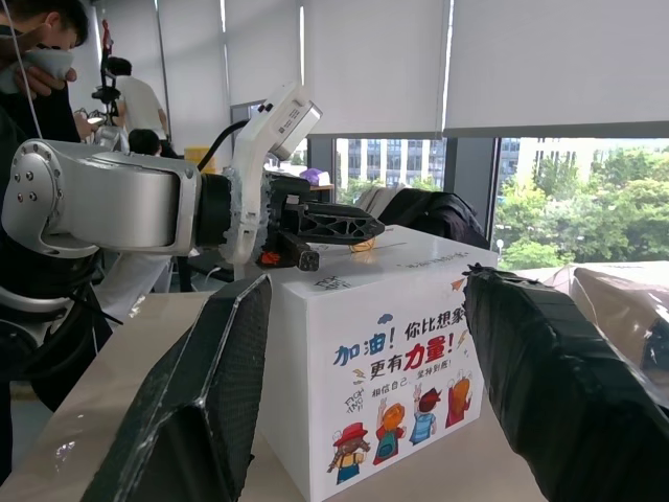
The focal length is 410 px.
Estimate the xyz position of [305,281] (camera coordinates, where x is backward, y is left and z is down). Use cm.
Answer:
(-25.1, 1.0, 2.0)

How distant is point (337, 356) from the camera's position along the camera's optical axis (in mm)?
244

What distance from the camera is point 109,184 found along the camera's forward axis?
0.223 meters

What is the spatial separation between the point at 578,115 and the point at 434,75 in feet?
1.308

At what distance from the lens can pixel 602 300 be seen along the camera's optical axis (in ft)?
1.312

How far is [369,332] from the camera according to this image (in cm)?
25.3

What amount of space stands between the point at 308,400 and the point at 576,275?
348 mm

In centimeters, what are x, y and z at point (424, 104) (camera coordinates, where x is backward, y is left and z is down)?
(-103.9, -26.1, -36.3)

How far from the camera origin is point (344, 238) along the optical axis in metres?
0.291

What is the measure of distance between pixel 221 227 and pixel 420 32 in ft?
3.206

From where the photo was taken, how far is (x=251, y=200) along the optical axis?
247mm

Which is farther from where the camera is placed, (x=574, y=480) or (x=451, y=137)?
(x=451, y=137)

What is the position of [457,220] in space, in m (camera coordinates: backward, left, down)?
(-0.942, -0.310, -0.063)

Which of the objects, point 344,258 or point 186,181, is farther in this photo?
point 344,258

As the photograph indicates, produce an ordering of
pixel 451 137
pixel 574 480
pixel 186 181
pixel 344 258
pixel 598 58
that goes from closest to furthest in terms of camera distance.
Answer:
pixel 574 480 < pixel 186 181 < pixel 344 258 < pixel 598 58 < pixel 451 137

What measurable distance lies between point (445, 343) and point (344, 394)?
86 mm

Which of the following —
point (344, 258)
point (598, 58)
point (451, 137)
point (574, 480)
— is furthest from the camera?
point (451, 137)

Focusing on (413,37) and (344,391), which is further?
(413,37)

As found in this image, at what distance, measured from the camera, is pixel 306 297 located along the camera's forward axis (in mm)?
229

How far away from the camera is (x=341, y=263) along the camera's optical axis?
0.282 meters

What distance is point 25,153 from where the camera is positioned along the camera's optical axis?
236 millimetres

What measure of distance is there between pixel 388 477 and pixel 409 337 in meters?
0.098

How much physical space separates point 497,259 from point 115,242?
250 millimetres
